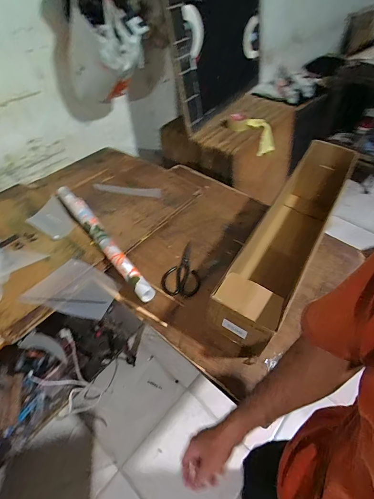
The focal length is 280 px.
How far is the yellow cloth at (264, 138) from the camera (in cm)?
134.9
